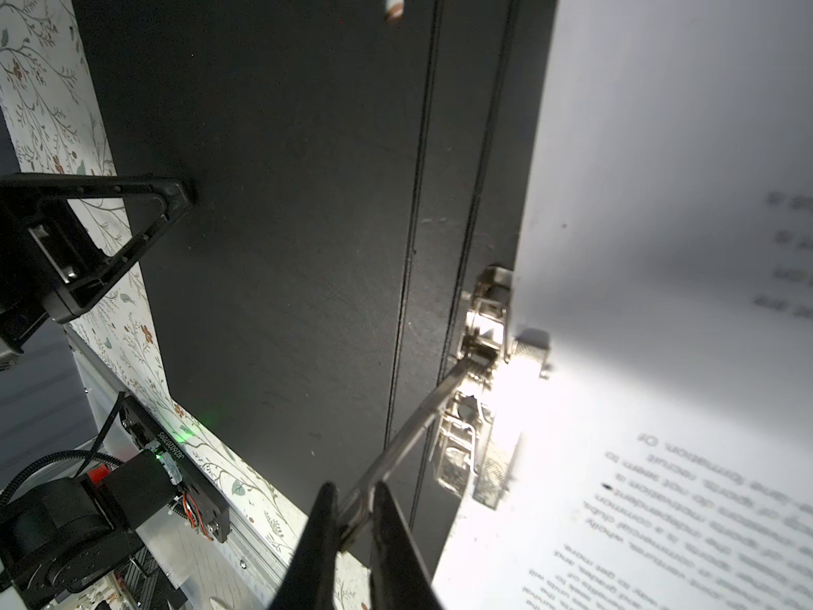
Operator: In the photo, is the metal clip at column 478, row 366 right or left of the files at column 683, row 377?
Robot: left
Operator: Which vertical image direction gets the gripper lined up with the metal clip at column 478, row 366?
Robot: up
